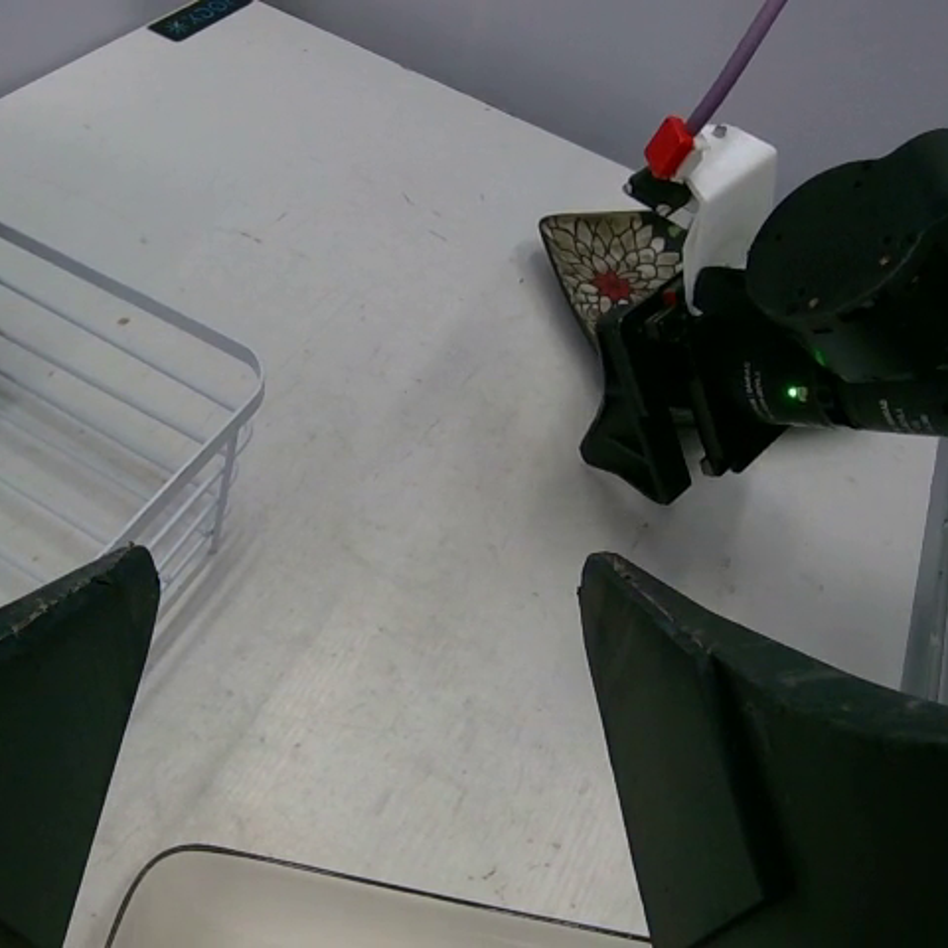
fingertip-to-rack @ x=72, y=405 distance: 32.9 centimeters.
